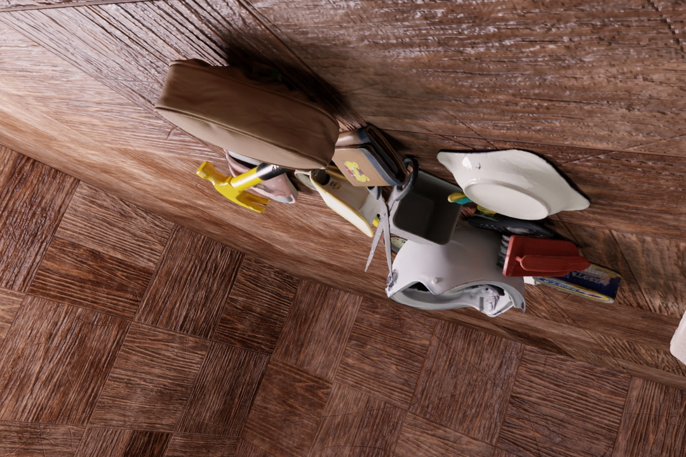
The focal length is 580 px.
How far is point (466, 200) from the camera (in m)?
0.805
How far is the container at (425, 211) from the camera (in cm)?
87.3
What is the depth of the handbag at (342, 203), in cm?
100.0
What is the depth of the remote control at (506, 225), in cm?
88.4
